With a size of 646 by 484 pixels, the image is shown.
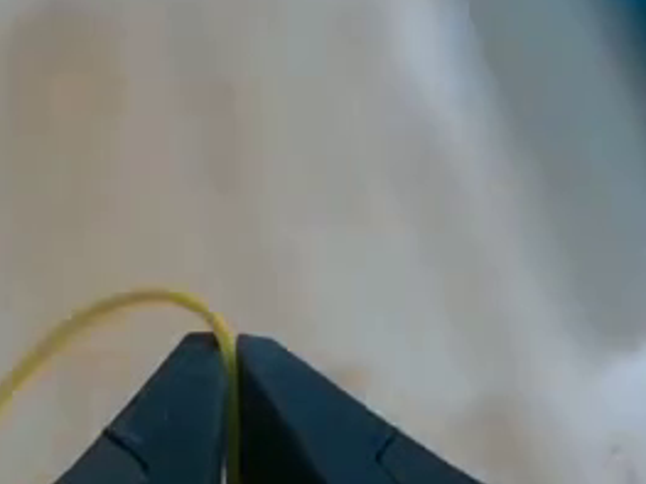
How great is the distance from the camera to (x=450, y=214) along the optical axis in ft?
0.885

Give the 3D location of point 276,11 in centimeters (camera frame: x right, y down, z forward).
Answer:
(-1.6, -7.8, 27.1)

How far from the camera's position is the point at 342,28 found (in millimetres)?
280

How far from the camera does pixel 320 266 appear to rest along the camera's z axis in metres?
0.241

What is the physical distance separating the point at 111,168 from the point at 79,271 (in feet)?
0.109

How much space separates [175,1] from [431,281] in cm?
12.0

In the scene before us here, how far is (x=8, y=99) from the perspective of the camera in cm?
21.6

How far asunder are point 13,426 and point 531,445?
0.150m

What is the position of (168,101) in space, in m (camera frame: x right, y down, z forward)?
(-0.047, -0.043, 0.239)

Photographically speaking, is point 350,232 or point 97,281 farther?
point 350,232

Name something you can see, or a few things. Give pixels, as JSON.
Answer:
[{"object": "yellow rubber band", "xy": [65, 330]}]

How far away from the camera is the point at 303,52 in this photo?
269 millimetres

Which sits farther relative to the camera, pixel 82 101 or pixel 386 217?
pixel 386 217

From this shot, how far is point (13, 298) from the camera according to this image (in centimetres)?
19.7

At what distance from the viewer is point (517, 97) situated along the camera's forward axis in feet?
0.995

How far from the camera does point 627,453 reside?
26.4 cm

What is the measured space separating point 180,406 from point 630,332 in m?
0.232

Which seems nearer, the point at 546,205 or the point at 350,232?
the point at 350,232
